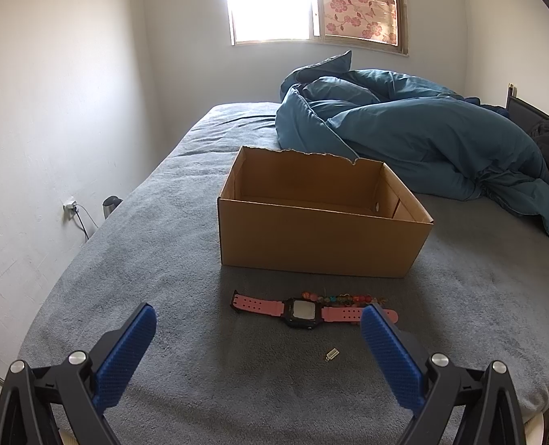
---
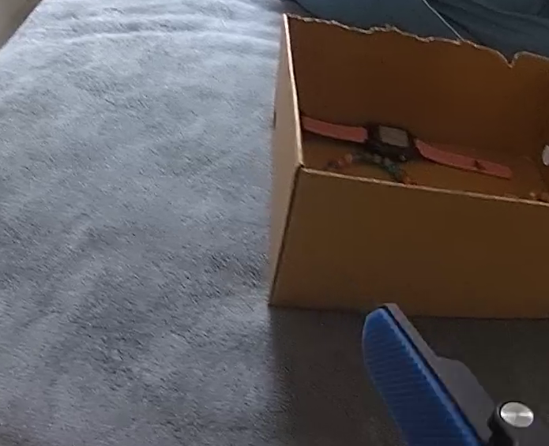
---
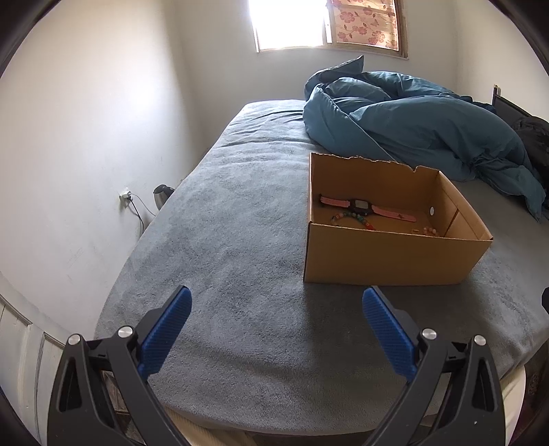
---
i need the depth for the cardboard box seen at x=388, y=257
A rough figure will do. around 23 cm
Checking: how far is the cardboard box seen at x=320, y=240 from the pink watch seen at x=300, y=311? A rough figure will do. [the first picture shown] around 9 cm
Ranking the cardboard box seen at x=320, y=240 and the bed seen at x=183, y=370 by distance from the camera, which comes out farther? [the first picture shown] the cardboard box
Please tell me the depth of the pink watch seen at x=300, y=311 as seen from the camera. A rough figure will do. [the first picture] around 29 cm
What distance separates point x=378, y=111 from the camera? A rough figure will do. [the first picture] around 53 cm
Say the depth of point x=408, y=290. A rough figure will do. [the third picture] around 26 cm
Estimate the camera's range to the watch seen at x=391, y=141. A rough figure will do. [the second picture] around 43 cm
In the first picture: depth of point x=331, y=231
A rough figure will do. around 30 cm
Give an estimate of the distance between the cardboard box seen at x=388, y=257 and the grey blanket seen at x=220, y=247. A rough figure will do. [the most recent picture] around 26 cm
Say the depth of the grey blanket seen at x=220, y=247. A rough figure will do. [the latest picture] around 35 cm
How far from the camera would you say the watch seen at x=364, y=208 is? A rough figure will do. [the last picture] around 39 cm
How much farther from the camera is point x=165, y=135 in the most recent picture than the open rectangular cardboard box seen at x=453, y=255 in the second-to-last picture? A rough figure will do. 110 cm
